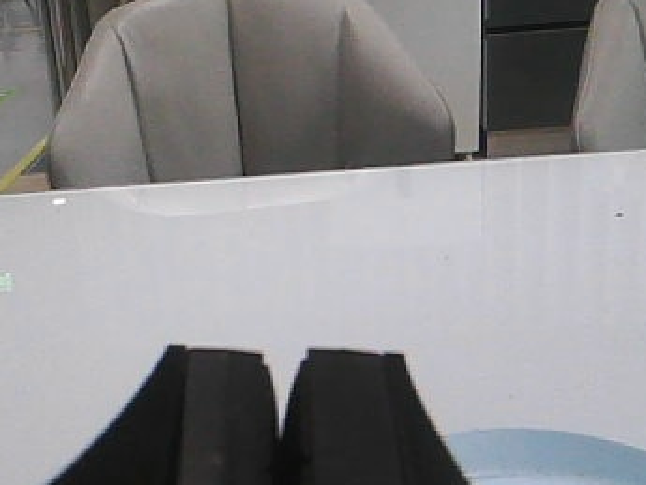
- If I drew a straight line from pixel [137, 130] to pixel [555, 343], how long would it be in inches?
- 28.0 in.
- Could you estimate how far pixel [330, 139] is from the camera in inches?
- 46.0 in.
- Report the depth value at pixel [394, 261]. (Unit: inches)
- 27.2 in.
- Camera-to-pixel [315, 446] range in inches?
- 3.7 in.
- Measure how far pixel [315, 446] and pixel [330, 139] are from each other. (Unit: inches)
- 42.7 in.
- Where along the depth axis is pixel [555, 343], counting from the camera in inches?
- 22.1 in.
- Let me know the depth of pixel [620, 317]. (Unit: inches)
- 23.1 in.
